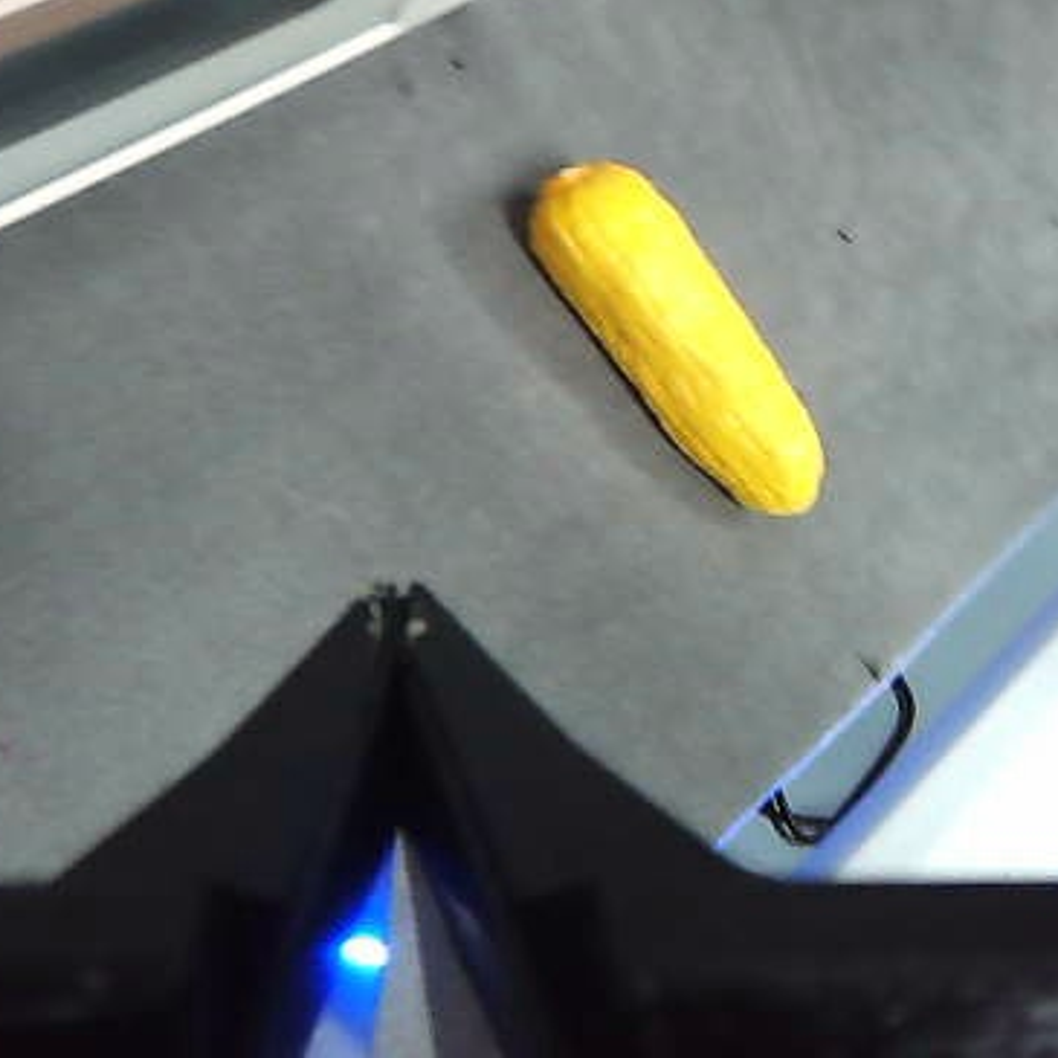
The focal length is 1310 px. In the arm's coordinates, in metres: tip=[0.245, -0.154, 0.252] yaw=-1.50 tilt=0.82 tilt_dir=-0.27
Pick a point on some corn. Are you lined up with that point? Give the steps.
Corn: pixel (673, 337)
Spot straight below the gripper: (85, 840)
Offset right in the image: about 0.167 m
Offset up in the image: about 0.150 m
Image right, in the arm's axes = (cos(yaw), sin(yaw)) = (cos(-1.50), sin(-1.50)) = (0.071, -0.997)
Image up, in the arm's axes = (-sin(yaw), cos(yaw)) = (0.997, 0.071)
Move = offset right * image right + offset up * image up = 0.167 * (0.071, -0.997) + 0.150 * (0.997, 0.071) = (0.161, -0.156) m
New position = tip + move = (0.245, -0.154) + (0.161, -0.156) = (0.406, -0.310) m
Distance to move = sqrt(0.161^2 + (-0.156)^2) = 0.224 m
Lined up (within 0.02 m)? 0.224 >= 0.02, so no
